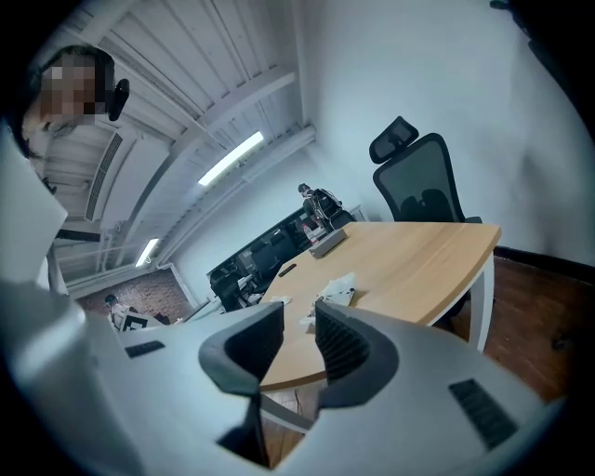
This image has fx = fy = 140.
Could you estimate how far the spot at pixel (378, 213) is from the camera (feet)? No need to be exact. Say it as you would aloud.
seven feet
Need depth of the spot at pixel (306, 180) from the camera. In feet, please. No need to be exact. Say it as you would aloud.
ten feet
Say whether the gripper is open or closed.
open
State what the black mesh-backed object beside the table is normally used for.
sitting on
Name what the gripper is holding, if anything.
nothing
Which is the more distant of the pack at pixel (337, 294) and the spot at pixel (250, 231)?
the spot at pixel (250, 231)
